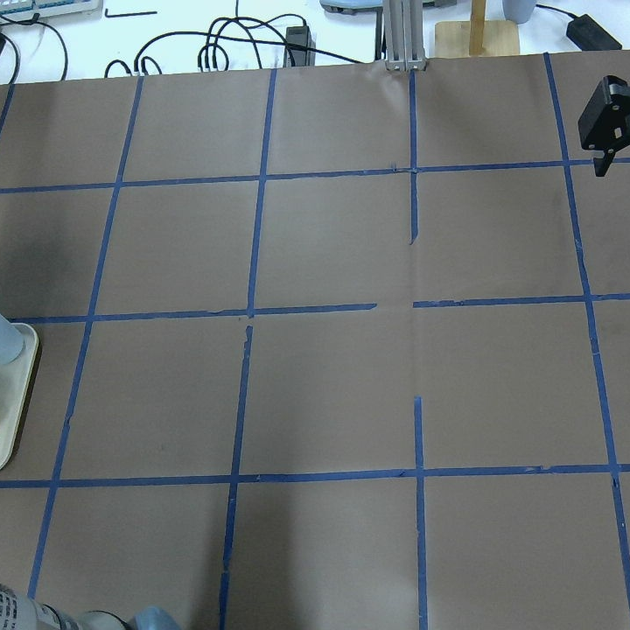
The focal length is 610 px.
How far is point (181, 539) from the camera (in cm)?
76.9
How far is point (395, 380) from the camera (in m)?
0.836
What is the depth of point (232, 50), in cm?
121.9
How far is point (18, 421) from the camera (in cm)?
83.7
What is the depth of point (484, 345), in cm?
85.3
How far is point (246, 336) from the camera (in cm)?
87.4
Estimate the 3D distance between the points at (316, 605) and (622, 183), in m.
0.742
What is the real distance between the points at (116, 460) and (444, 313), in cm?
48.3
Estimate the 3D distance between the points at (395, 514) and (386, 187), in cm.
49.8
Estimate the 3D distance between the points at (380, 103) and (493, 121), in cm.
19.6
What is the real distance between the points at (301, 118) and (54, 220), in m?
0.433
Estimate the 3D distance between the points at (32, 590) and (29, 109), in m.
0.809
